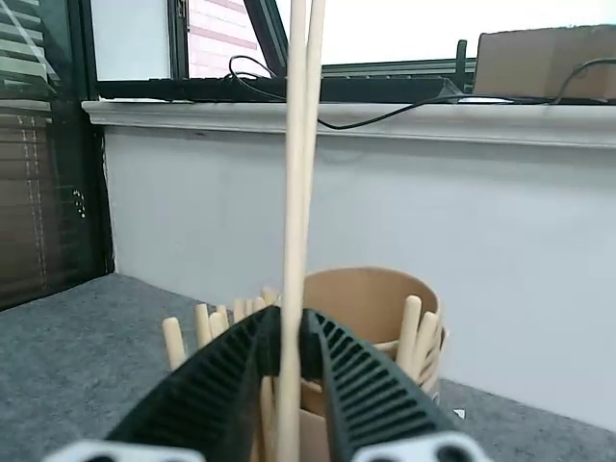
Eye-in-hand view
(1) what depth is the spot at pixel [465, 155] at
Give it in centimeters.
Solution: 38.1 cm
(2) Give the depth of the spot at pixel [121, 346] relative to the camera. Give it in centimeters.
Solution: 46.6 cm
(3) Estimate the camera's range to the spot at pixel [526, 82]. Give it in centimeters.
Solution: 33.5 cm
